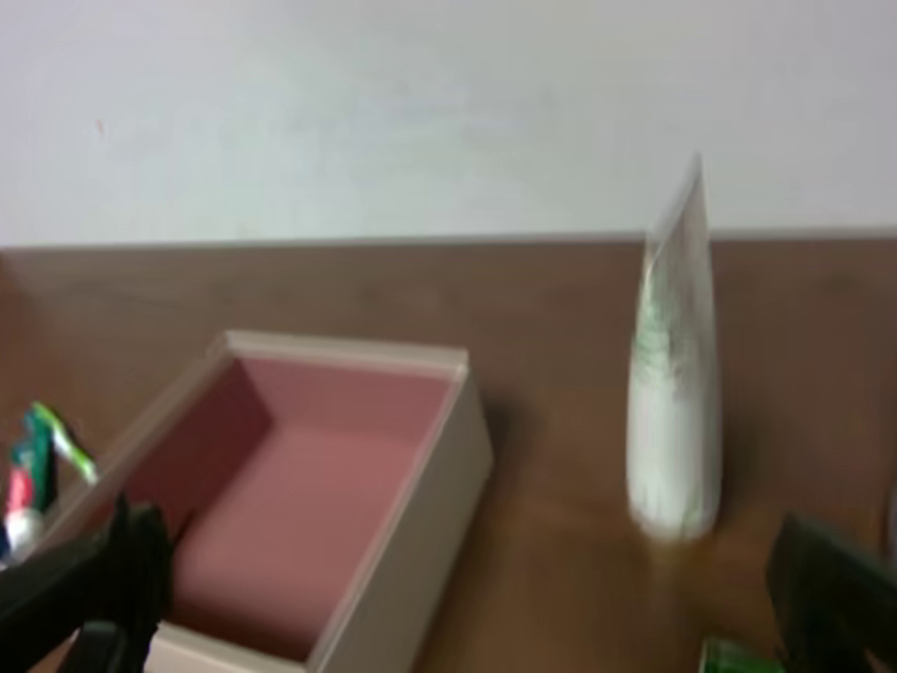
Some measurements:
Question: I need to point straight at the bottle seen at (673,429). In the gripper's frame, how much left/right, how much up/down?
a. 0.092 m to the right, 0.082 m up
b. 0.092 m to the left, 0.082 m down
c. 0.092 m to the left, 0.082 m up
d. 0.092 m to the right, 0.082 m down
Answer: d. 0.092 m to the right, 0.082 m down

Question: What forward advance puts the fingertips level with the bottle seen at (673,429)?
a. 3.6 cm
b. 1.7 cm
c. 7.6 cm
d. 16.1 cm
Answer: d. 16.1 cm

